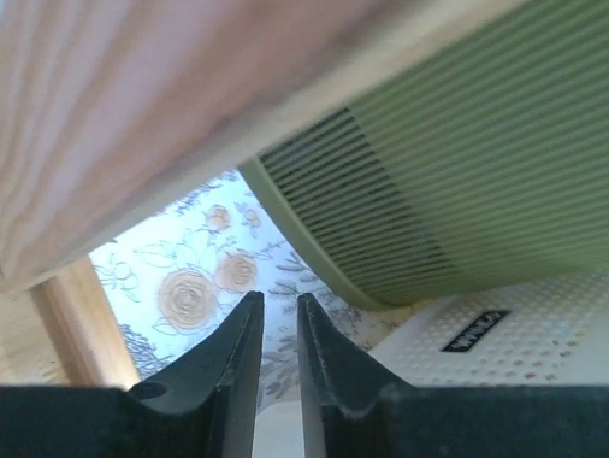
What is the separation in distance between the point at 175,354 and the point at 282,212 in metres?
0.119

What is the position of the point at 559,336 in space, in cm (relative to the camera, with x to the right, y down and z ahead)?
(13.9, 5.9, 25.6)

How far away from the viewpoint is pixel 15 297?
226 mm

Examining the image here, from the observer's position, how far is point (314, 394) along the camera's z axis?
0.072 meters

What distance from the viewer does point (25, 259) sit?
154 mm

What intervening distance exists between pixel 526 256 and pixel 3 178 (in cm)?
24.5

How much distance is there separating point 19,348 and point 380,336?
0.846 ft

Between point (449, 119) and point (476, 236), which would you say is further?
point (476, 236)

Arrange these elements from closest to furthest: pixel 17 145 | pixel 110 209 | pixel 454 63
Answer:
pixel 110 209 → pixel 17 145 → pixel 454 63

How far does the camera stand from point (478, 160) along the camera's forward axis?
0.229 metres

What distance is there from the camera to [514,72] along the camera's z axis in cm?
19.9

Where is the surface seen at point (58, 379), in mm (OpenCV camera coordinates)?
(-125, 76, 230)

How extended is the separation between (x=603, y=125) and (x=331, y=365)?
0.170 m

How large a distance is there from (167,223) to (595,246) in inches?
9.32

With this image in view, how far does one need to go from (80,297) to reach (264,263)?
0.143m

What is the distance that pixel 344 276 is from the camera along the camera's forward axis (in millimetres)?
343

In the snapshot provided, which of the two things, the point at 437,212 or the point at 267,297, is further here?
the point at 267,297

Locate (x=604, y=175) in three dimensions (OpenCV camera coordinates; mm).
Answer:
(129, -23, 204)

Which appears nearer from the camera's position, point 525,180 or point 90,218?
point 90,218

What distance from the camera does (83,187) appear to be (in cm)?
8.9

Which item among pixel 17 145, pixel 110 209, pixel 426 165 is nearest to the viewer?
pixel 110 209

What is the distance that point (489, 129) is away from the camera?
21.8 centimetres

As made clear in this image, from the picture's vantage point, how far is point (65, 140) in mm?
86
